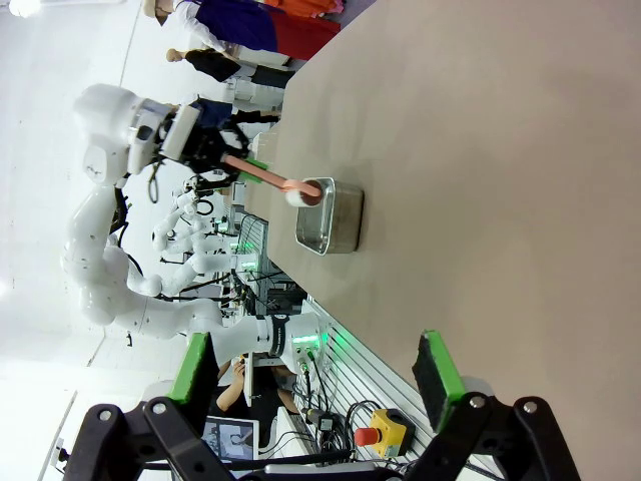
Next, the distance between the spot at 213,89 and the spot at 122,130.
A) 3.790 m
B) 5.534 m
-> A
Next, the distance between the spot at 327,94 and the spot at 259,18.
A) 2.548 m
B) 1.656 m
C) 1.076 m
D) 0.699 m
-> B
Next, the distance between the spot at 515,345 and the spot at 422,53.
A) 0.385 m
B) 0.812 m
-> A
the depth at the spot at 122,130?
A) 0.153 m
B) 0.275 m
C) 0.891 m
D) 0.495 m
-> D
